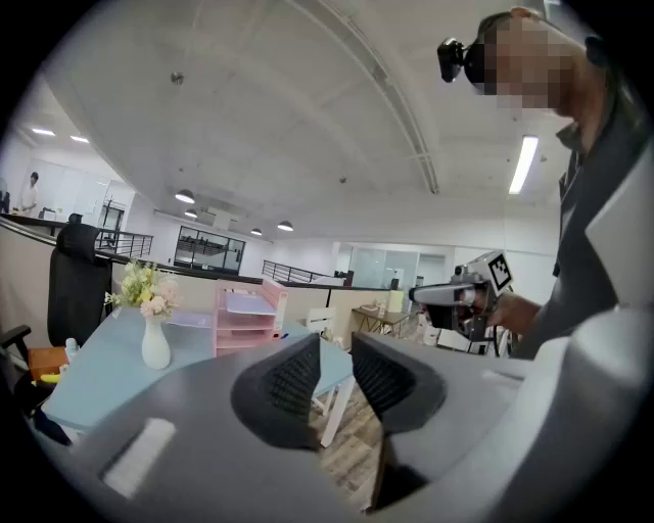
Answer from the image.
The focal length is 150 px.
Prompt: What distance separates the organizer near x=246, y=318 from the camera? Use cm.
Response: About 61.4 centimeters

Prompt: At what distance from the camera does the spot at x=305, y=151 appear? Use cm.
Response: About 296.9 centimeters

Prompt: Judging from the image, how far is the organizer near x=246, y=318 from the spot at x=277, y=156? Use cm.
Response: About 381.7 centimeters

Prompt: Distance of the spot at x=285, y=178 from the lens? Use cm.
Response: About 398.4 centimeters

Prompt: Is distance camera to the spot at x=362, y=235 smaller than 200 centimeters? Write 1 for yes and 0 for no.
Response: 0

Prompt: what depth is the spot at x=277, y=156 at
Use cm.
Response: About 316.2 centimeters

